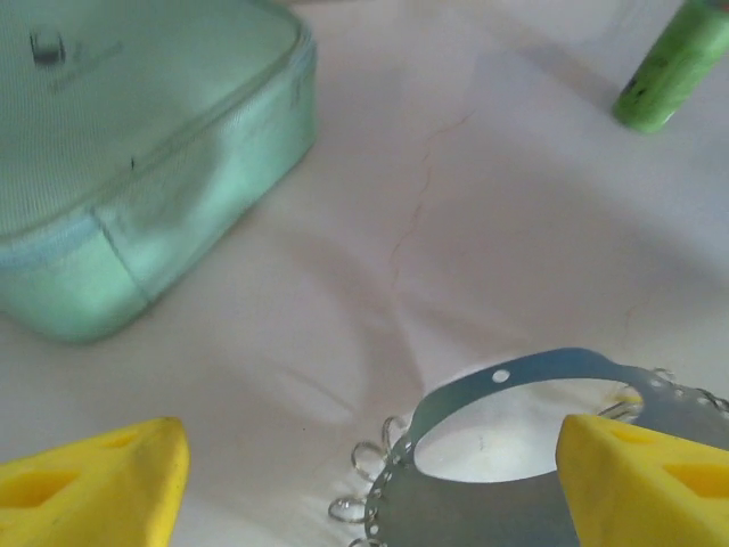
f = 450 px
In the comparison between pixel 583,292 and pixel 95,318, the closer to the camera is pixel 95,318.
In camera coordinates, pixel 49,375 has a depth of 247 millimetres.
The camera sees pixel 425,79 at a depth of 435 millimetres.
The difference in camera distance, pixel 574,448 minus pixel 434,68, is -359 millimetres.
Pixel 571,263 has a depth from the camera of 328 millimetres.
